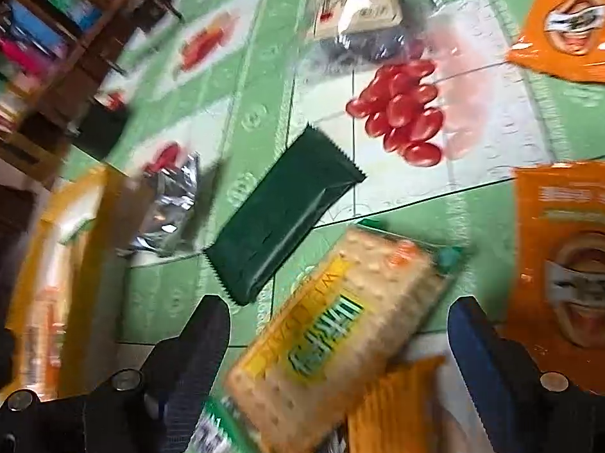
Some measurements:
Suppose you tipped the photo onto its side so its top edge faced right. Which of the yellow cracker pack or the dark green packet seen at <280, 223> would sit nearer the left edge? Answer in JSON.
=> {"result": "the yellow cracker pack"}
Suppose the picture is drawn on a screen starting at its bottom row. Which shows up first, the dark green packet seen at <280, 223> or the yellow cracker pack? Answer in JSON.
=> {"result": "the yellow cracker pack"}
